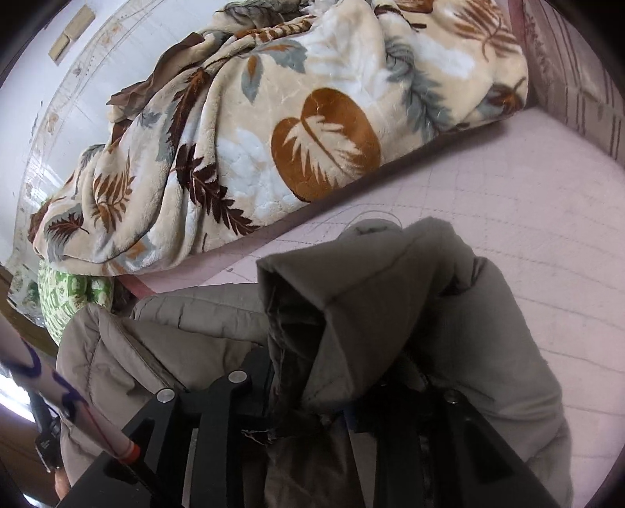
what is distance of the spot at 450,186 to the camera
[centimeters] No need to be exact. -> The depth is 22 cm.
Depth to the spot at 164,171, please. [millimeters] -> The camera is 247 mm from the spot at 164,171.
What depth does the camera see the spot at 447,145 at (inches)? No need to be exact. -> That's 10 in.
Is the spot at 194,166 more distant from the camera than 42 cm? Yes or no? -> no
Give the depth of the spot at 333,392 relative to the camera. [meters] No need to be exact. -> It's roughly 0.07 m from the lens.
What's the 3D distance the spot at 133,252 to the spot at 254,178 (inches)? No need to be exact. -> Straight line: 8 in.
